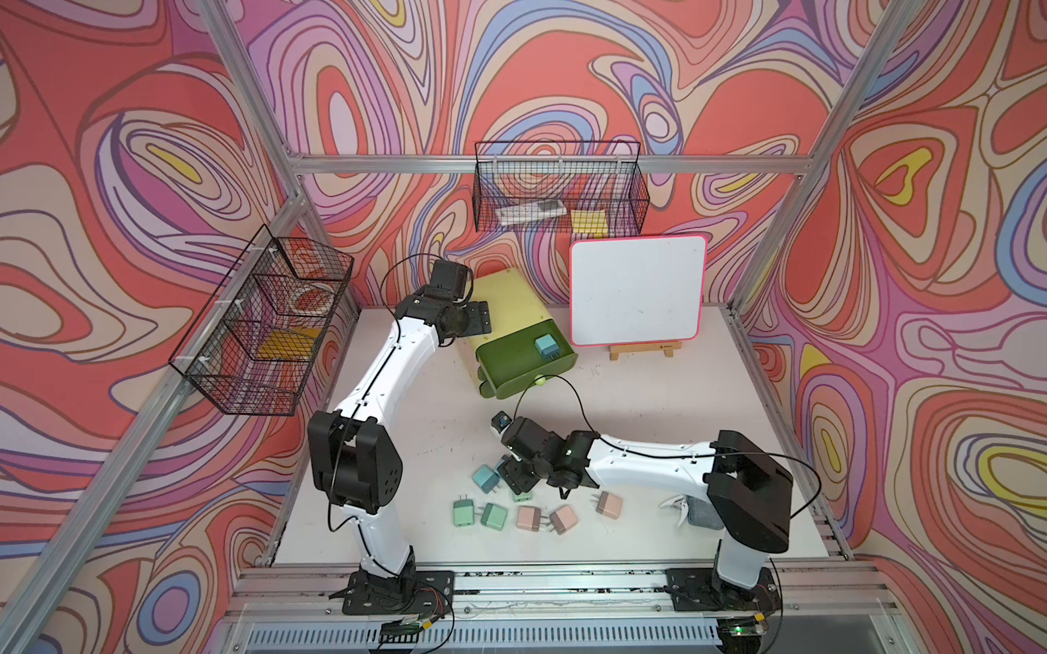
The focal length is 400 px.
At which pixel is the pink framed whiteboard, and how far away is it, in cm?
(624, 290), 102.3 cm
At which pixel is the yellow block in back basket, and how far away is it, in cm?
(599, 227), 84.4 cm
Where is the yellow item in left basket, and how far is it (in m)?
(293, 344), 0.729 m
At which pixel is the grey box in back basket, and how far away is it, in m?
(534, 211), 0.908 m
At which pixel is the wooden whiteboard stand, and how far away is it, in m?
(669, 346), 1.062 m
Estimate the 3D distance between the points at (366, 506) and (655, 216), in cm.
91.7
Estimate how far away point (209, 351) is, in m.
0.656
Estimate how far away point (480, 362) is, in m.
0.870
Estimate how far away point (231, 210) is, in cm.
75.6
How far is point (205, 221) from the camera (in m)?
0.694
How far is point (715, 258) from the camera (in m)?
1.137
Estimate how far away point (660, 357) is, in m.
1.099
